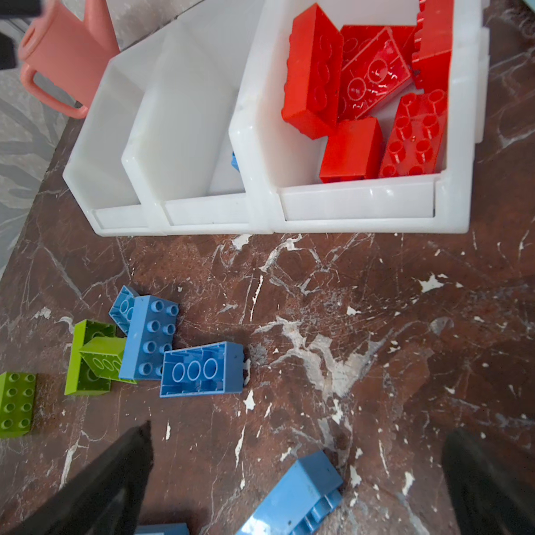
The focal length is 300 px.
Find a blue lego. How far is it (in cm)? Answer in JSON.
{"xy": [150, 339], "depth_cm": 25.3}
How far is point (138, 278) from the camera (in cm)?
32.7
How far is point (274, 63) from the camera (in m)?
0.19
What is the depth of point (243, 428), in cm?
21.1
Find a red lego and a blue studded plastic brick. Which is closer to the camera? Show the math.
Red lego: at (314, 63), depth: about 18.1 cm
Blue studded plastic brick: at (203, 370), depth: about 21.5 cm
Comparison: 18.1 < 21.5
Closer: red lego
